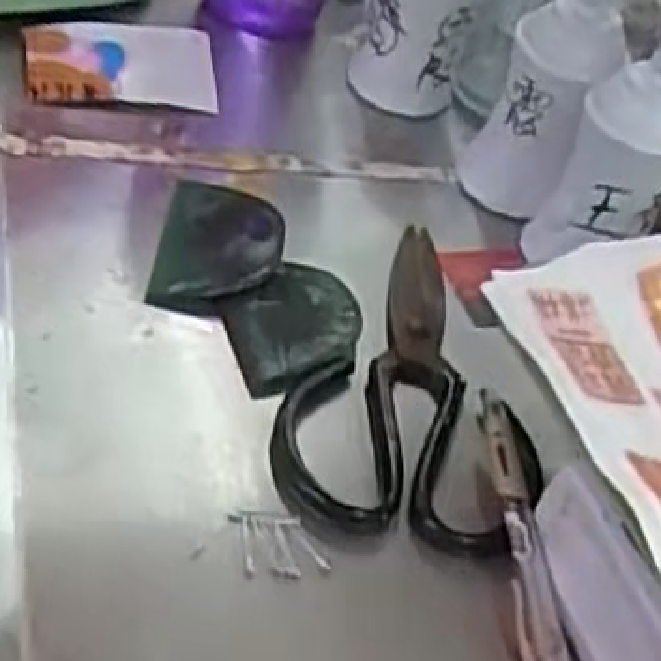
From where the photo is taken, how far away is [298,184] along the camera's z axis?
60.3 centimetres

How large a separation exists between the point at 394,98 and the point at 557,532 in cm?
31.4

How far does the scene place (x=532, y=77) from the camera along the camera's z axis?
582 millimetres

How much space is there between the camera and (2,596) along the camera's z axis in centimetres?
38.5

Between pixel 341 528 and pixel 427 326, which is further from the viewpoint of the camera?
pixel 427 326

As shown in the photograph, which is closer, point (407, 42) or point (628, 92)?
point (628, 92)

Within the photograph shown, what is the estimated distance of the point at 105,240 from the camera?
1.754ft

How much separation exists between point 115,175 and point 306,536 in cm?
22.1

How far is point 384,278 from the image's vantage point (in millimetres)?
583

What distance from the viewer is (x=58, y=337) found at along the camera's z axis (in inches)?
19.11

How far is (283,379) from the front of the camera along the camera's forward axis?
1.619 feet

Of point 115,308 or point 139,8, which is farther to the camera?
point 139,8

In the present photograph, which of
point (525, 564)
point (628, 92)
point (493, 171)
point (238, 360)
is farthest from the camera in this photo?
point (493, 171)

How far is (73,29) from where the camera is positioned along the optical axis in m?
0.63

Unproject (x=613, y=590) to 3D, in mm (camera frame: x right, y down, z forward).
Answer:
(96, 89, 411)

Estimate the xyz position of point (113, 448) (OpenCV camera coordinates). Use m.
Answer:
(-0.082, 0.044, 0.447)

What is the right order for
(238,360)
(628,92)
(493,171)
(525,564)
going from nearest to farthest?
(525,564), (238,360), (628,92), (493,171)

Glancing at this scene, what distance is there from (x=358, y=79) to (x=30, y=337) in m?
0.27

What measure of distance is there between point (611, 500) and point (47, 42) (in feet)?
1.23

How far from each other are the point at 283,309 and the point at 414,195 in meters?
0.15

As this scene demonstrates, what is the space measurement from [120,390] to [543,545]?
173mm

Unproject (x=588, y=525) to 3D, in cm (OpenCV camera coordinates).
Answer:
(9.0, 6.8, 42.6)

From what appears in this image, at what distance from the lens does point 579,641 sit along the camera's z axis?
1.418 feet
